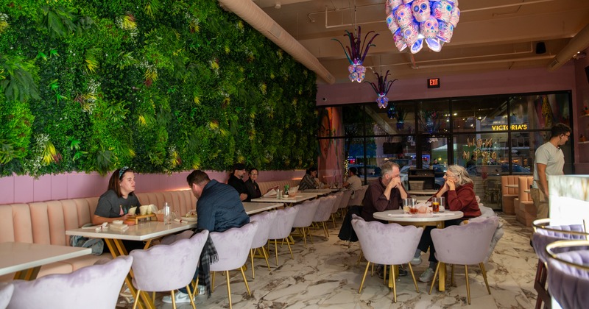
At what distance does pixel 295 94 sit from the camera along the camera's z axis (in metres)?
11.6

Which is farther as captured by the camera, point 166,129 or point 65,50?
point 166,129

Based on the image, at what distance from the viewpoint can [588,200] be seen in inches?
111

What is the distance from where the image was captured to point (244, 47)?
8406 mm

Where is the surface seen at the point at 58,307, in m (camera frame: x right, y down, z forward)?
(-1.26, 0.82, 2.22)

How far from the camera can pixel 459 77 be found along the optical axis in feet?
42.4

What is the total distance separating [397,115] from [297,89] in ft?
12.6

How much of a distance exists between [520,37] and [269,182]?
21.2 feet

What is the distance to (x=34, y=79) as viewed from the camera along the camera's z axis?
164 inches

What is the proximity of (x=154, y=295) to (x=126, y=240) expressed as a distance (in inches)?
31.2

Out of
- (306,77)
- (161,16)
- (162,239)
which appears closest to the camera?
(162,239)

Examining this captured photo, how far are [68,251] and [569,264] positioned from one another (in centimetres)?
294

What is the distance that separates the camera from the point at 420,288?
188 inches

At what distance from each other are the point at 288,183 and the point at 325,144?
360cm

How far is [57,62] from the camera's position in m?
4.43

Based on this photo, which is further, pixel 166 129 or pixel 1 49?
pixel 166 129

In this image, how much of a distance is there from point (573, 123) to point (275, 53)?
8737mm

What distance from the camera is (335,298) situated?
14.7 feet

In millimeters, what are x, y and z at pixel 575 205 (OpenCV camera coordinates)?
(2041, 372, 3025)

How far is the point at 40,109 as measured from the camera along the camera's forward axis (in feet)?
14.1

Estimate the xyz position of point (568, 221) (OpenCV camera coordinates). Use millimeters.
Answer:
(2062, 501, 3131)

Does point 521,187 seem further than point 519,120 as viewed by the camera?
No

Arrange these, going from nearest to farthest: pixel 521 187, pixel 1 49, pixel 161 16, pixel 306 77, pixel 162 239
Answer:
pixel 1 49 → pixel 162 239 → pixel 161 16 → pixel 521 187 → pixel 306 77
